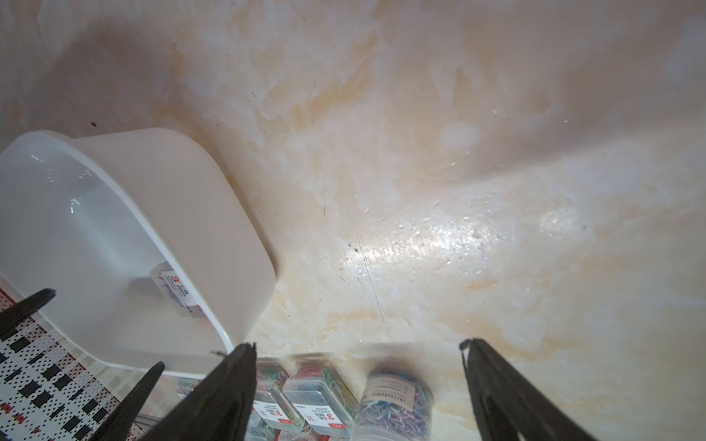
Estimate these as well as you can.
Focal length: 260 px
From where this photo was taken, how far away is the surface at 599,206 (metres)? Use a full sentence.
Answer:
Along the camera's viewing axis, the surface at 599,206 is 0.117 metres out.
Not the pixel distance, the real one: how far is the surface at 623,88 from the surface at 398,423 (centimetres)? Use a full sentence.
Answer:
The direct distance between the surface at 623,88 and the surface at 398,423 works out to 22.1 centimetres.
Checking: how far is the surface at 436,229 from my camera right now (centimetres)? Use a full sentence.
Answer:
The surface at 436,229 has a depth from the camera of 14.9 centimetres.
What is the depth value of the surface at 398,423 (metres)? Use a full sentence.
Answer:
Along the camera's viewing axis, the surface at 398,423 is 0.192 metres out.
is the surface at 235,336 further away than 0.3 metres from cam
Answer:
no
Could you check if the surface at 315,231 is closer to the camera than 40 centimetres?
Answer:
yes
